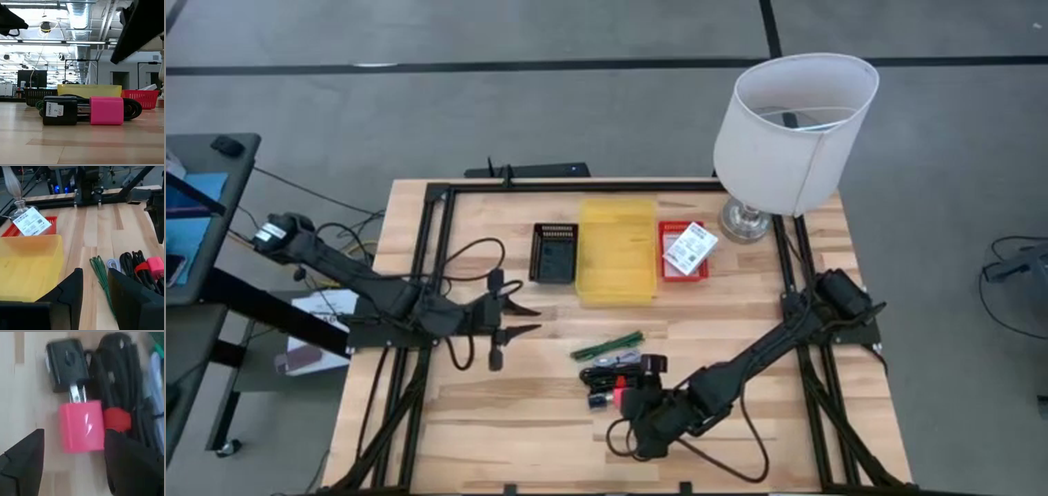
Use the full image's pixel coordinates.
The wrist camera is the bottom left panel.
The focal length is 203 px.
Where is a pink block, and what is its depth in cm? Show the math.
Location: (81, 426)
Opposite edges: (79, 403), (84, 452)
Apparent size = sqrt((84 - 79)^2 + (452 - 403)^2) = 49 px
Physical size ≈ 3.8 cm
Depth = focal length * physical size / apparent size = 203 * 3.8 / 49 = 15.7 cm
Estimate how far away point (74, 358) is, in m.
0.171
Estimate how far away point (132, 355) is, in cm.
18.5
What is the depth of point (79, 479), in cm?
17.9
